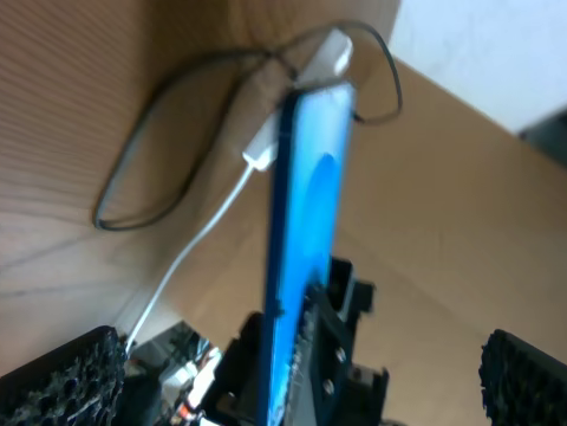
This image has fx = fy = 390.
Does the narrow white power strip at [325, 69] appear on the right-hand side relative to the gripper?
yep
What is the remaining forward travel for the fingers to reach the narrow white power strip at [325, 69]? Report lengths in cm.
44.6 centimeters forward.
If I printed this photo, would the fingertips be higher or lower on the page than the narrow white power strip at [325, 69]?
Lower.
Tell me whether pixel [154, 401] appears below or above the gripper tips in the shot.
Below.
